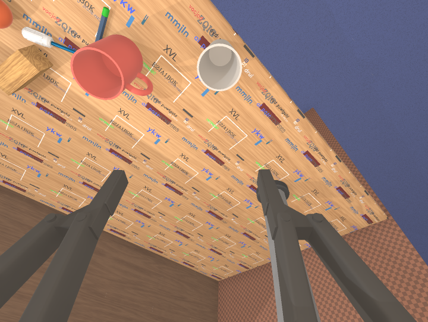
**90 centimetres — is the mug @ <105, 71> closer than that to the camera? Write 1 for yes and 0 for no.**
1

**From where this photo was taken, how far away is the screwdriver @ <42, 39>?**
35.9 centimetres.

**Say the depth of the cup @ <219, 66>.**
38.9 centimetres.

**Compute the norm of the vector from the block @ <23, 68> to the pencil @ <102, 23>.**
16.7 centimetres.

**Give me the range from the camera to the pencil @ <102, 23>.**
34.9 centimetres.

